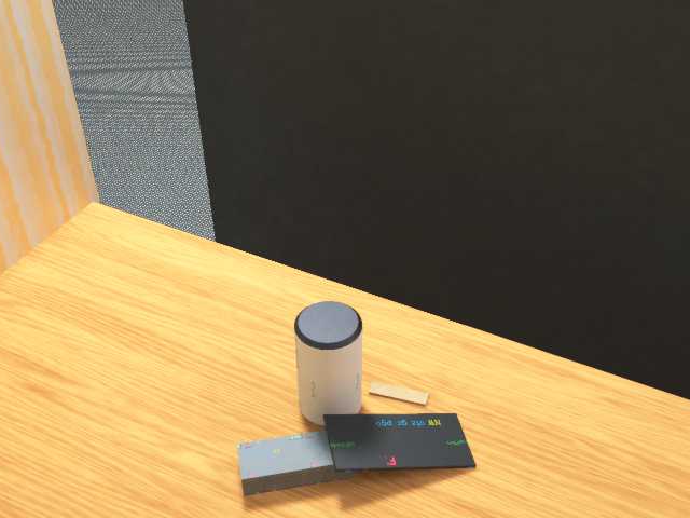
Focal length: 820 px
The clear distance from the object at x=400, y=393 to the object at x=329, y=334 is 10 mm.
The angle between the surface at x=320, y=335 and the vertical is 90 degrees.
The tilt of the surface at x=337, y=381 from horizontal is 90 degrees.
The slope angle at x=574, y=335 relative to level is 90 degrees.
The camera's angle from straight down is 50 degrees.
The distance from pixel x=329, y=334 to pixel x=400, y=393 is 142 mm.
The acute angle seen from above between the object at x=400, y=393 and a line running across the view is 17 degrees.
